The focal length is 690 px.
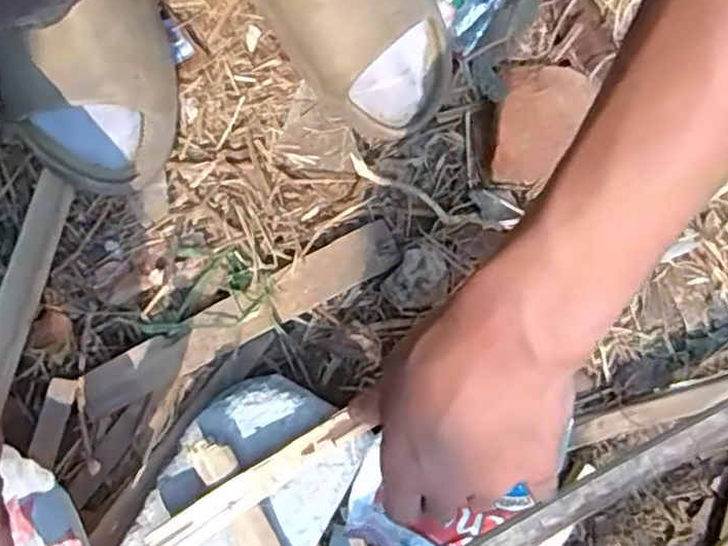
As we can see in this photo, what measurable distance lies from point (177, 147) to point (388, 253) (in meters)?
0.171

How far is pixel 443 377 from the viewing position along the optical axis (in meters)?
0.287

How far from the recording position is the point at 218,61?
19.98 inches

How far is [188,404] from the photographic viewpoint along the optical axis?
48.1cm

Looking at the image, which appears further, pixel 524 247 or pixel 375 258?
pixel 375 258

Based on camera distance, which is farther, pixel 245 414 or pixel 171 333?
pixel 171 333

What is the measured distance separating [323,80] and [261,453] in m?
0.251

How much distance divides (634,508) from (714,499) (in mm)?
53

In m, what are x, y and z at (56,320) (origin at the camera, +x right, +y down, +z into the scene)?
(-0.217, 0.033, 0.495)

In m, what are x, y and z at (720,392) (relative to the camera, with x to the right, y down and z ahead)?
(0.243, 0.081, 0.467)

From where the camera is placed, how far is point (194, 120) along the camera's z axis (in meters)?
0.501

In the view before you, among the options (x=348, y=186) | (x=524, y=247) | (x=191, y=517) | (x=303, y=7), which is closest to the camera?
(x=524, y=247)

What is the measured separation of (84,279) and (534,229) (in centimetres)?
36.3

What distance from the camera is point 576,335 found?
25.9cm

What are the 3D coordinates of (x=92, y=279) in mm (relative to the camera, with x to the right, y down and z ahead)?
(-192, 4, 494)

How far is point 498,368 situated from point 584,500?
7.23 inches

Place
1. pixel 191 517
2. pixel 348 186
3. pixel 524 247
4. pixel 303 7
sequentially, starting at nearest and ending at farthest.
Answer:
pixel 524 247, pixel 191 517, pixel 303 7, pixel 348 186

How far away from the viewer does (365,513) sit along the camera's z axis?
0.458 metres

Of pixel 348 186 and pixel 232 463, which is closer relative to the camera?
pixel 232 463

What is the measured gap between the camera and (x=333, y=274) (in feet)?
1.580

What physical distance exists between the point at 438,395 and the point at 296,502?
6.39 inches

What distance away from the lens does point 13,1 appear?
0.336 meters

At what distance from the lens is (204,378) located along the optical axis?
483mm
